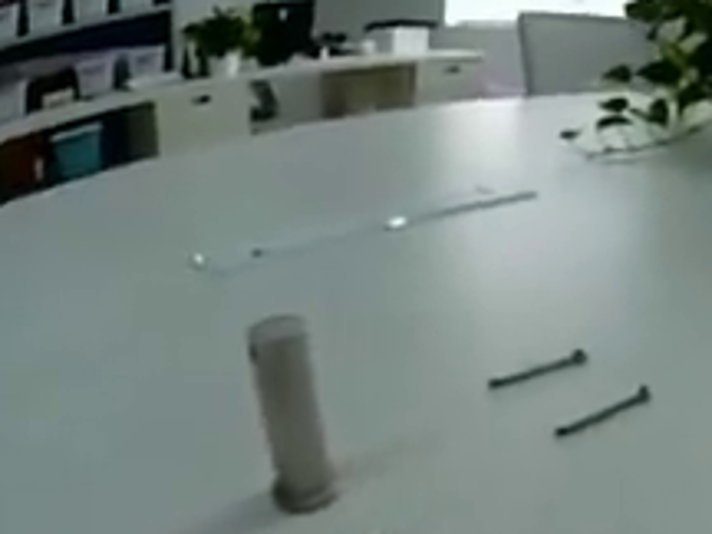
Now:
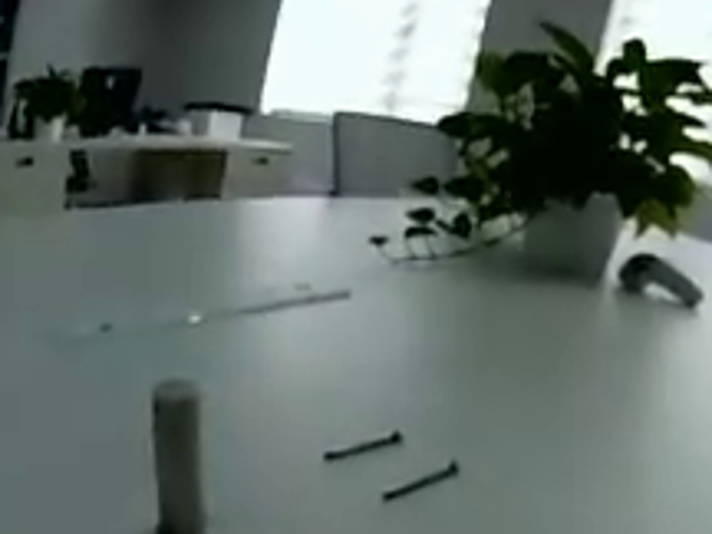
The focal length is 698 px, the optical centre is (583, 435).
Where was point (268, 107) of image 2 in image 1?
[453, 18]
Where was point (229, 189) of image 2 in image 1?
[421, 98]
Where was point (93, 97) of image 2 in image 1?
[267, 29]
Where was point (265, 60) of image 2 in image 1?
out of view
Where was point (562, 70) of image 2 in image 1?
out of view
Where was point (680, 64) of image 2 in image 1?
out of view
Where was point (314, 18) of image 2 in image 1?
out of view
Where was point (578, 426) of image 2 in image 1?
out of view
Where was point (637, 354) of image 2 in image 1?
out of view
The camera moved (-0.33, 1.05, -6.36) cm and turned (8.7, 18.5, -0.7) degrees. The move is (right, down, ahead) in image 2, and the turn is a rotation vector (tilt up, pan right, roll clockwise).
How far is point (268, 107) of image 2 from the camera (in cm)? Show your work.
Match in image 1: (453, 18)
Lens distortion: too large to triangulate
Depth by eye ≈ 379.8 cm
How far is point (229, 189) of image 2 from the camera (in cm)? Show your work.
Match in image 1: (421, 98)
Lens distortion: too large to triangulate
Depth by eye ≈ 282.9 cm
